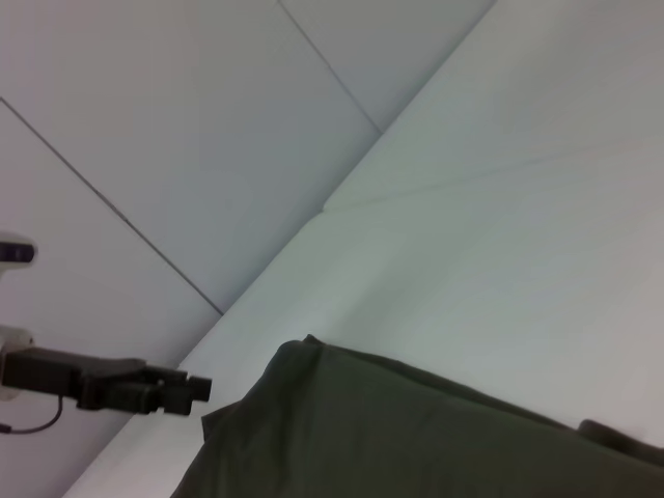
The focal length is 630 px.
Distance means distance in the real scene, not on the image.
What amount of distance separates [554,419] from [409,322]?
0.605 ft

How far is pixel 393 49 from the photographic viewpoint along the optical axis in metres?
1.03

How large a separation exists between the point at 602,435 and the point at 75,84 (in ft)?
2.41

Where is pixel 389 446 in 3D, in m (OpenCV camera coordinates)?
(0.031, 0.118, 0.385)

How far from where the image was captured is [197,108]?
2.855 feet

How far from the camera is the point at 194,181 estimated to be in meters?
0.87

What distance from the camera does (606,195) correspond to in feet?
1.49

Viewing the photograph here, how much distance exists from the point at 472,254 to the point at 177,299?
47.6 centimetres

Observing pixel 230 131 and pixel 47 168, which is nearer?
pixel 47 168

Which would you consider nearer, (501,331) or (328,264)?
(501,331)

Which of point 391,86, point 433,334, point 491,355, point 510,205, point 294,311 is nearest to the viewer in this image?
point 491,355

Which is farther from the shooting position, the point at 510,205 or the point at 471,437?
the point at 510,205

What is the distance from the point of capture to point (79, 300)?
79.5 cm

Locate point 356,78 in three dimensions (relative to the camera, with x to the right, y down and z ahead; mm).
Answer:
(29, -275, 995)

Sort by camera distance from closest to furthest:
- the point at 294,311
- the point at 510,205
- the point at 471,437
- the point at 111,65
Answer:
the point at 471,437, the point at 510,205, the point at 294,311, the point at 111,65

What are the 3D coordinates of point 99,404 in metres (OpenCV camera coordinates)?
(-0.190, 0.121, 0.504)

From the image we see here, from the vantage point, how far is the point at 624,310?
0.36 meters

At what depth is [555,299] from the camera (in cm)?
40.4

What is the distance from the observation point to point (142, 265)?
834 millimetres

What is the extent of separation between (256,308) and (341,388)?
0.34 meters

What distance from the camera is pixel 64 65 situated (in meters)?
0.79

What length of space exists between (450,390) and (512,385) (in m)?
0.04

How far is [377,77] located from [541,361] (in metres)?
0.73
